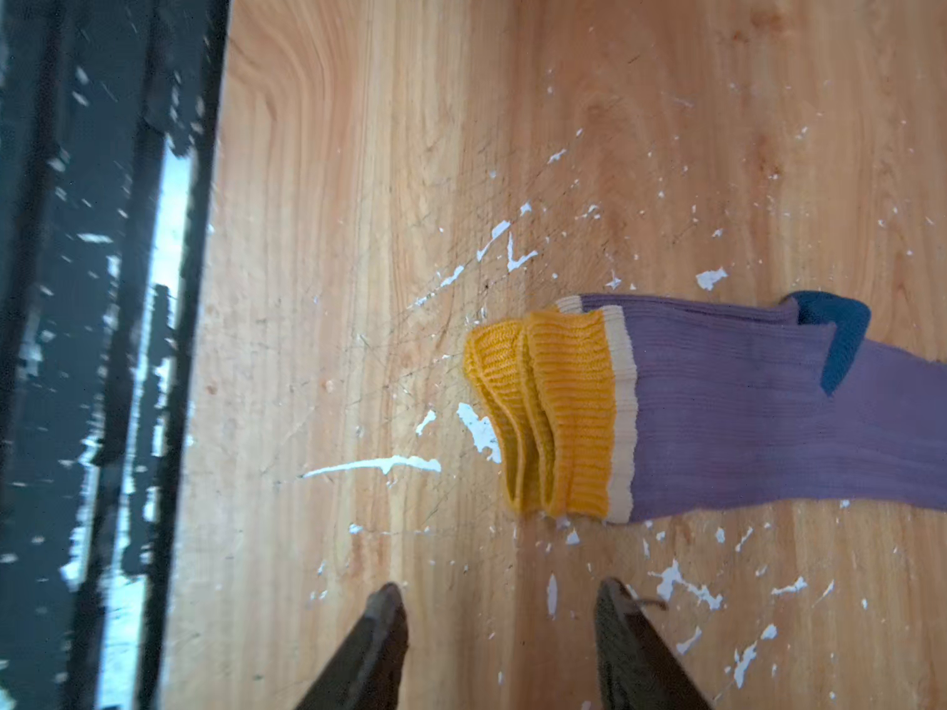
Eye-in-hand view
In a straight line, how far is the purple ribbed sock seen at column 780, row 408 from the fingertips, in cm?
18.5
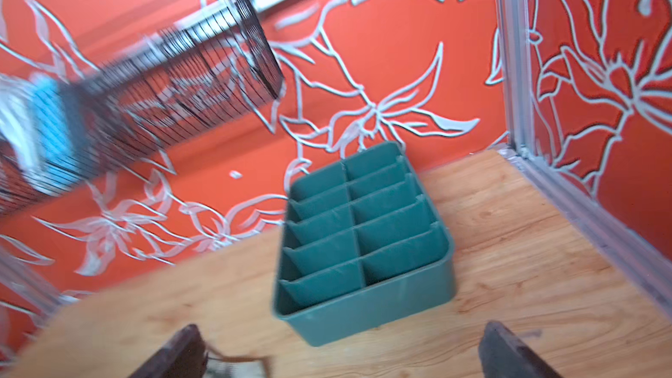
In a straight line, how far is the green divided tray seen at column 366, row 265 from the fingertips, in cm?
30.4
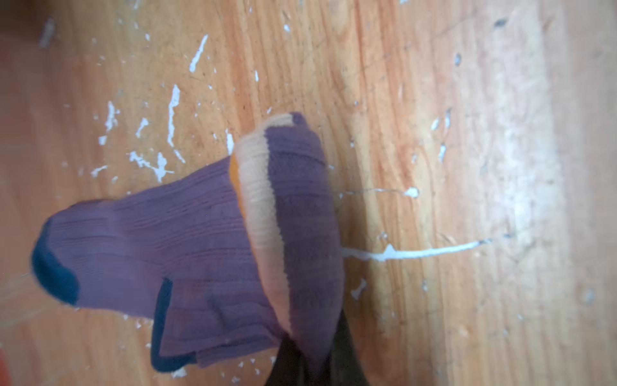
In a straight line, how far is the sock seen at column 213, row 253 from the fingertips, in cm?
6.0
